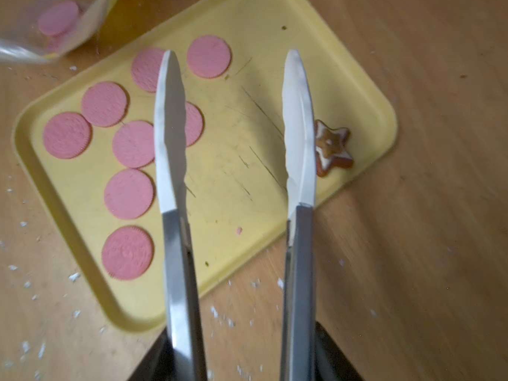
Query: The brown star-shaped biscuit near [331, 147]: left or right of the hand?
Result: right
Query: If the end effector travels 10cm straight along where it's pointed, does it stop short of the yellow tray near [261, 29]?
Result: yes
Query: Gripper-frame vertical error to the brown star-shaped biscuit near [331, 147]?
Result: 2.1cm up
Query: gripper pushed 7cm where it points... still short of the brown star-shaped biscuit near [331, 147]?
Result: yes
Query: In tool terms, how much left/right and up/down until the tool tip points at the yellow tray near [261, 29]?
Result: 2.3cm to the right, 11.3cm up
